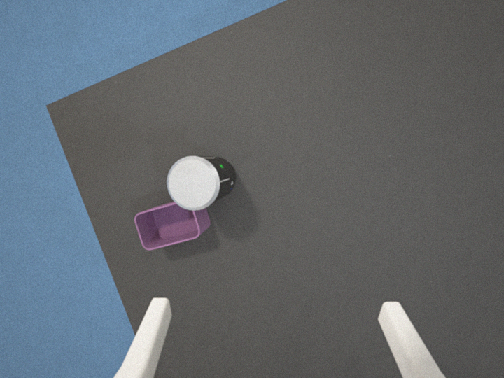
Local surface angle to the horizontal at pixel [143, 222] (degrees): 90
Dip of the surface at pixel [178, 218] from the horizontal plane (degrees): 0
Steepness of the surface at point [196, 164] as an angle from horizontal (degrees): 0
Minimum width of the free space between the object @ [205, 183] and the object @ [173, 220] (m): 0.008
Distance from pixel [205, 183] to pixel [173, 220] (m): 0.165
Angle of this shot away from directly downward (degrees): 9
